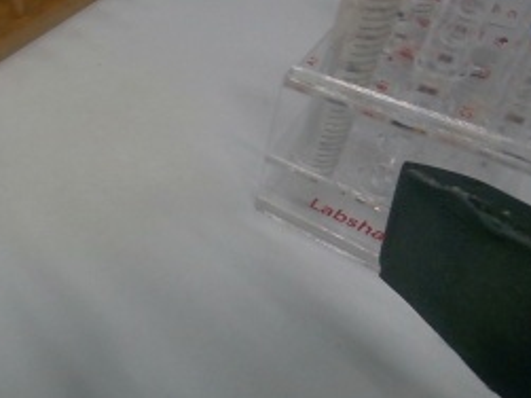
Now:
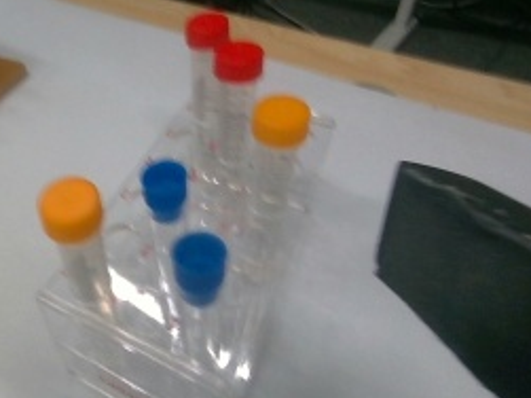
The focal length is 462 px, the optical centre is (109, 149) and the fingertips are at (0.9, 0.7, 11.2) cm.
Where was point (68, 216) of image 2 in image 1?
out of view
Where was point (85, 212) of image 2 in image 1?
out of view
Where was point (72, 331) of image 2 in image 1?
[299, 126]
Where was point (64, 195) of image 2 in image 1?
out of view
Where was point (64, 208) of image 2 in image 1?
out of view
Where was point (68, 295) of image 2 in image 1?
[337, 66]
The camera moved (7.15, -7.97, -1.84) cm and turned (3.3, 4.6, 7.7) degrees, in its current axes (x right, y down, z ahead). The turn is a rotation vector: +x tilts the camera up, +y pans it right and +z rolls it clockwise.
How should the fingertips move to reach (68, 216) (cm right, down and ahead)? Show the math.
In image 1: out of view, so can't triangulate
Depth by eye ≈ 14.6 cm
Right of the camera = (x − centre x) × depth / focal length = (68 − 109) × 14.6 / 462 = -1.3 cm
Down from the camera = (y − centre y) × depth / focal length = (216 − 149) × 14.6 / 462 = 2.1 cm
From the fingertips = (right, down, depth) − fingertips = (-1.3, 2.1, 14.6) − (0.9, 0.7, 11.2) = (-2.2, 1.4, 3.4) cm
Between the fingers? no
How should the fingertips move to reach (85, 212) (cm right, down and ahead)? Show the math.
In image 1: out of view, so can't triangulate
Depth by eye ≈ 14.6 cm
Right of the camera = (x − centre x) × depth / focal length = (85 − 109) × 14.6 / 462 = -0.8 cm
Down from the camera = (y − centre y) × depth / focal length = (212 − 149) × 14.6 / 462 = 2.0 cm
From the fingertips = (right, down, depth) − fingertips = (-0.8, 2.0, 14.6) − (0.9, 0.7, 11.2) = (-1.7, 1.3, 3.4) cm
Between the fingers? no
